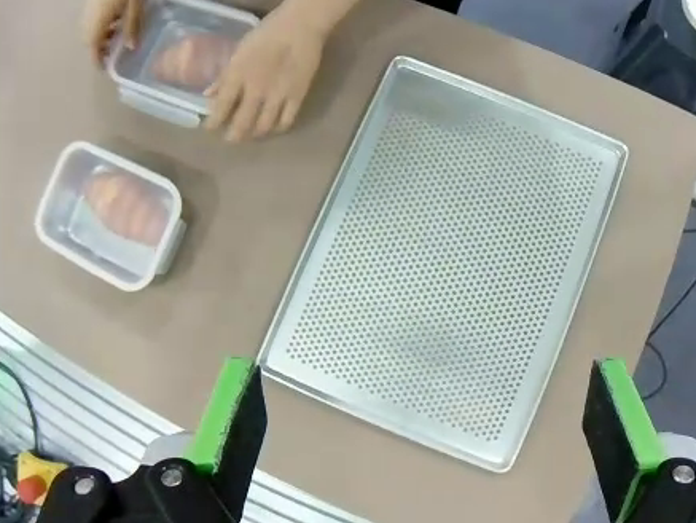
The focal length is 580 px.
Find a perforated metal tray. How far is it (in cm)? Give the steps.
Location: (427, 308)
Edges: (380, 424), (514, 99)
Apparent size = sqrt((514 - 380)^2 + (424 - 99)^2) = 352 px
True size: about 40.8 cm
Depth = focal length * true size / apparent size = 580 * 40.8 / 352 = 67.2 cm
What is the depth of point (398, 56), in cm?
69.1
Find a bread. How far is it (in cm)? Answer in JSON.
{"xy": [123, 201], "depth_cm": 61.7}
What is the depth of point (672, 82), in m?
1.321
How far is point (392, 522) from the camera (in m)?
0.591
